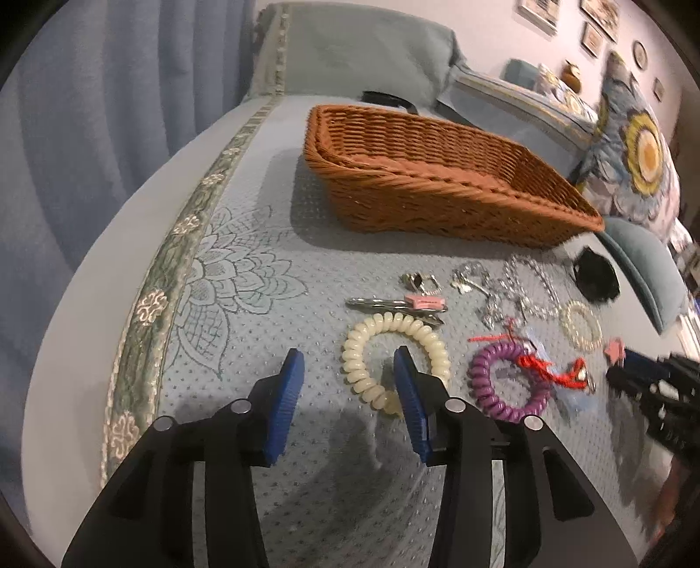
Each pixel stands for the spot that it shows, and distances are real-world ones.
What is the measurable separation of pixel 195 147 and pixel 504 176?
48.3 cm

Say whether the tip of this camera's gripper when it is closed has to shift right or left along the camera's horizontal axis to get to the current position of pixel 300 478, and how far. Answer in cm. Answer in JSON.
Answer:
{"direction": "left", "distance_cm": 2.0}

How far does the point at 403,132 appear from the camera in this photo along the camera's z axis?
0.27 m

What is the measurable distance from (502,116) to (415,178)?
74.4 centimetres

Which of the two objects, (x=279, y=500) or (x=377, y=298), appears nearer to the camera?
(x=279, y=500)

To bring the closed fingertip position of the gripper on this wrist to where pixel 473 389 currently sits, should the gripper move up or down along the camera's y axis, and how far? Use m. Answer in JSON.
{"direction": "down", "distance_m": 0.019}

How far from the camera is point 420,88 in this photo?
0.84 metres

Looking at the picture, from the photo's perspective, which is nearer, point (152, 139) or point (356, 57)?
point (152, 139)

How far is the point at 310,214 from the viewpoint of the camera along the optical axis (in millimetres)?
211

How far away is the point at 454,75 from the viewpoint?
2.573 feet

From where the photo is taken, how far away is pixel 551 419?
11.3 centimetres

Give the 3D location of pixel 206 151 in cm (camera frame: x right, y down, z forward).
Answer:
(-21.3, -20.5, 32.2)

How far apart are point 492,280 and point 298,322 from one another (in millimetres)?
140

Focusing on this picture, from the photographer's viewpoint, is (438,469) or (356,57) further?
(356,57)

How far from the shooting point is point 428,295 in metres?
0.17

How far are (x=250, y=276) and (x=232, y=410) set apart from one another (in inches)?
4.08

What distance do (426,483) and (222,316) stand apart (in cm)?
13.7

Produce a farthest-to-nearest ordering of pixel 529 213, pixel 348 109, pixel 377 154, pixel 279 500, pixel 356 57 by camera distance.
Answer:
pixel 356 57 → pixel 377 154 → pixel 348 109 → pixel 529 213 → pixel 279 500

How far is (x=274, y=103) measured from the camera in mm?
625

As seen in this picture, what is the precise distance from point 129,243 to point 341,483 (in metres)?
0.25

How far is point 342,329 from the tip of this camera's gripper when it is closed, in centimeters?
1.9

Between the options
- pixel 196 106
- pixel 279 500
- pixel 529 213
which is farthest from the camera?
pixel 196 106

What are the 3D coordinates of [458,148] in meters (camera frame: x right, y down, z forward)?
(0.137, -0.177, 0.286)

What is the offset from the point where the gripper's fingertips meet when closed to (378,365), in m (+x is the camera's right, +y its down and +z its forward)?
(0.015, 0.004, 0.001)

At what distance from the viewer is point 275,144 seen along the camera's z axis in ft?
1.07

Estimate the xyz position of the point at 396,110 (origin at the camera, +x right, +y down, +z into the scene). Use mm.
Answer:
(148, -566, 707)

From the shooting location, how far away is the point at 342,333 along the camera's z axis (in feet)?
0.47
